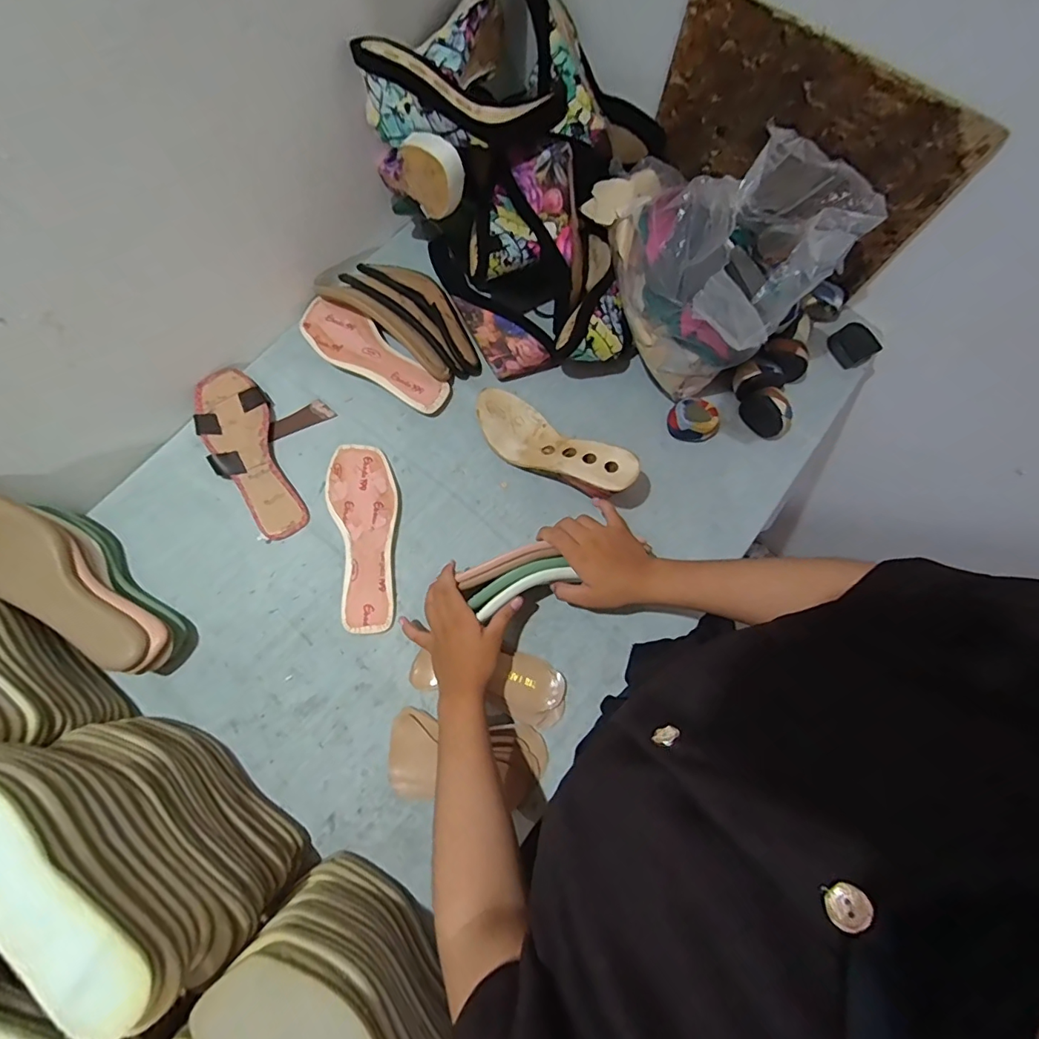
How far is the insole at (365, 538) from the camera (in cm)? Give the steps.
Endpoints: (362, 445), (362, 634)
Physical span: about 24.0 cm
Span in the image = 634 - 445 = 189 px
Focal length: about 490 px
Depth = focal length * physical span / span in the image = 490 * 24.0 / 189 = 62.2 cm
